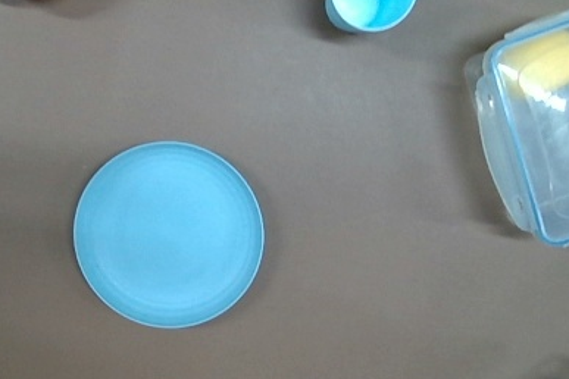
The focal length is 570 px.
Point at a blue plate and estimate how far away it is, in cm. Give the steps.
Pixel: (166, 235)
Endpoints: (74, 235), (265, 235)
Apparent span = 265 − 74 = 191 px
Physical span ≈ 20.4 cm
Depth = focal length × physical span / apparent span = 570 × 20.4 / 191 = 60.9 cm
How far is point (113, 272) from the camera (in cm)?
62.3
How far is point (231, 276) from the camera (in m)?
0.621
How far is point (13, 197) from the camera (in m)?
0.625
